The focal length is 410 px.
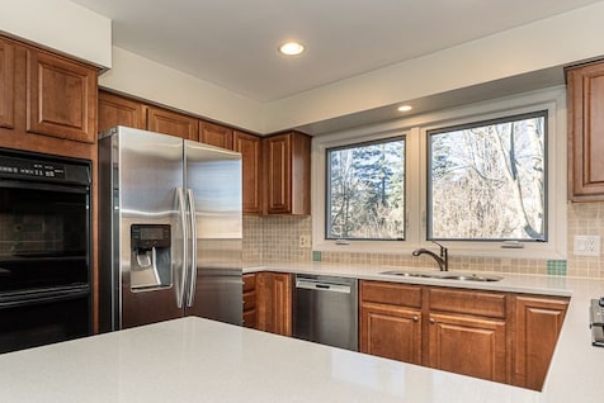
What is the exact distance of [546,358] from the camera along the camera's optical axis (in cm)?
214

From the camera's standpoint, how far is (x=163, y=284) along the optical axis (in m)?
2.32

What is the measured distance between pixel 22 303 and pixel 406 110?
9.12 feet

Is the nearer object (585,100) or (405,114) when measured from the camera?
(585,100)

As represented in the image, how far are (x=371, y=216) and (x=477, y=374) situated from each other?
5.22ft

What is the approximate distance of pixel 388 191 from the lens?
11.5 feet

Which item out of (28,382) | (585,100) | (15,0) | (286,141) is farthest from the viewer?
(286,141)

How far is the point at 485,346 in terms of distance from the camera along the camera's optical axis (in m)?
2.31

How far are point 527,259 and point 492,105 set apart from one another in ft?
3.56

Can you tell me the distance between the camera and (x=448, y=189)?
3.20 meters

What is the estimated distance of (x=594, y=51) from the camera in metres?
2.33

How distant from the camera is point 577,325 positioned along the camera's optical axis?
137 cm

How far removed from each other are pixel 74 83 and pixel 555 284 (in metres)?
2.83

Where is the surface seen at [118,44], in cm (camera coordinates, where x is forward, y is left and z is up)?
(266, 119, 101)

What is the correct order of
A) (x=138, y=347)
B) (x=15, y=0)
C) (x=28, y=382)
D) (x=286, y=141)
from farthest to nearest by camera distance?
(x=286, y=141) > (x=15, y=0) > (x=138, y=347) > (x=28, y=382)

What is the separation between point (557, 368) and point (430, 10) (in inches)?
79.7

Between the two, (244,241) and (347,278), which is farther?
(244,241)

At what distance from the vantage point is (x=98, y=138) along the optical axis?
232 centimetres

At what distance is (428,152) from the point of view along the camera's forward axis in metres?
3.31

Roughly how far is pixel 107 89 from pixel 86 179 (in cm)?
75

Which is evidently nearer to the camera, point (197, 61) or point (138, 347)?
point (138, 347)

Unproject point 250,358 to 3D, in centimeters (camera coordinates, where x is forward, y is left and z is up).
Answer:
(93, 12, -37)

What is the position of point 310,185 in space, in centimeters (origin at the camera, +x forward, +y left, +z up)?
(391, -7, 14)
